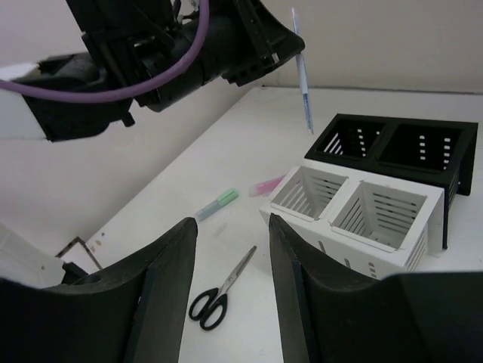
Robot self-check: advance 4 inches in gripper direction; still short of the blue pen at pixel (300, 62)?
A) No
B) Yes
B) Yes

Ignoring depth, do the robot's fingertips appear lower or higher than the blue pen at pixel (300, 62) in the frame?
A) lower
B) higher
A) lower

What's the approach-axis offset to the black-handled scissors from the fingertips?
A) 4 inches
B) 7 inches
A) 4 inches

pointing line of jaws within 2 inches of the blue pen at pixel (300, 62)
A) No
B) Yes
A) No

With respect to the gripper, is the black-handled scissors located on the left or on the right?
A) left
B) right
A) left

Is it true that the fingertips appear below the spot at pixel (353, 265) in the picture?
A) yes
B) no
B) no

